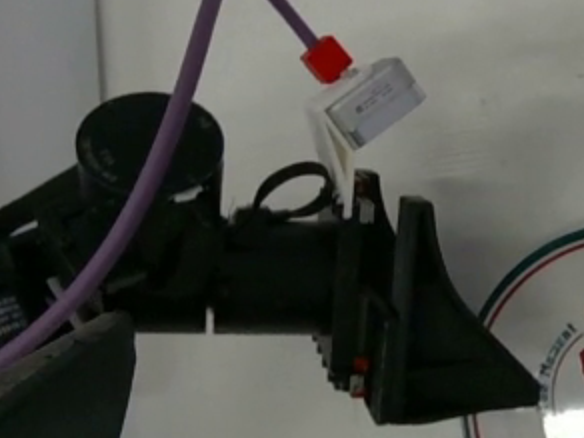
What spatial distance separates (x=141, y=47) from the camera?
0.638 m

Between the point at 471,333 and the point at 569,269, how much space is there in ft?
0.307

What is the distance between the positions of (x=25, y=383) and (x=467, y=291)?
1.212ft

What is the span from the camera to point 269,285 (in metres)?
0.343

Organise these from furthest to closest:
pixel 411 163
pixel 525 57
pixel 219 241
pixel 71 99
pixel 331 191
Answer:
pixel 71 99 → pixel 411 163 → pixel 525 57 → pixel 331 191 → pixel 219 241

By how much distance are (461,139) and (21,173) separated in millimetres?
319

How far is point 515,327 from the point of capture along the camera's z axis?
16.89 inches

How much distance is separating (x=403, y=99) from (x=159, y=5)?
33.4 centimetres

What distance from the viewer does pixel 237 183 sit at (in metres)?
0.572

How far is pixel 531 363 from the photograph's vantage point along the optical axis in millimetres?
425

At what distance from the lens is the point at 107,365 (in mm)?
139

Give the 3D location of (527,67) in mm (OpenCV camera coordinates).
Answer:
(131, -85, 428)

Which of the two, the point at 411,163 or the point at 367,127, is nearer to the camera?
the point at 367,127

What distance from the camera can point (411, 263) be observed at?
12.94 inches

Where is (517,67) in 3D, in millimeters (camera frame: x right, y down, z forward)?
(127, -86, 432)

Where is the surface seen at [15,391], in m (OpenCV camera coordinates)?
(-0.036, 0.023, 0.108)

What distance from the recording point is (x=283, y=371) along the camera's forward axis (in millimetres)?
545

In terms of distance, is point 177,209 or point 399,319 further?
point 399,319

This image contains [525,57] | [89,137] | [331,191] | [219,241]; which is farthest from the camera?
[525,57]

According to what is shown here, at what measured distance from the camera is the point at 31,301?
32.9 centimetres

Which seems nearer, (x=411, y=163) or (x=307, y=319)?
(x=307, y=319)

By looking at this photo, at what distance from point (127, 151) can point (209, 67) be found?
0.980 ft
